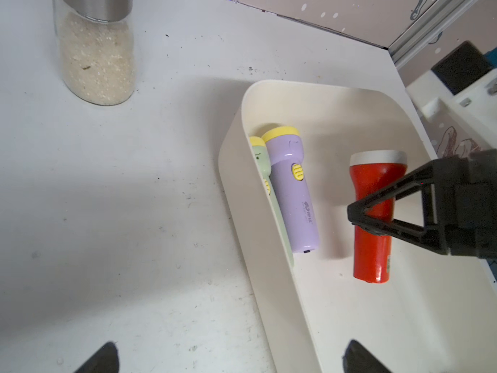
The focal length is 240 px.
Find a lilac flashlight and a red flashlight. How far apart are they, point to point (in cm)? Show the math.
Lilac flashlight: pixel (283, 141), depth ≈ 24.7 cm
Red flashlight: pixel (377, 168), depth ≈ 22.7 cm
Offset in the image plane ≈ 8.8 cm
Depth offset = 24.7 - 22.7 = 2.0 cm
Total distance = √(offset in the image plane² + depth offset²) = √(8.8² + 2.0²) = 9.0 cm
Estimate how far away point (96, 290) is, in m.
0.182
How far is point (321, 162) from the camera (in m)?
0.323
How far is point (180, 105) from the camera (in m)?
0.266
